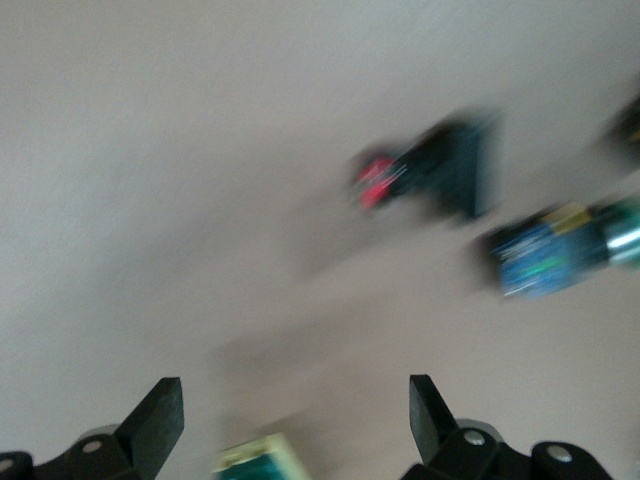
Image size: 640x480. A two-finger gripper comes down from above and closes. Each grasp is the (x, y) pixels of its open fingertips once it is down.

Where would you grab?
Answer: [[418, 86], [456, 248]]

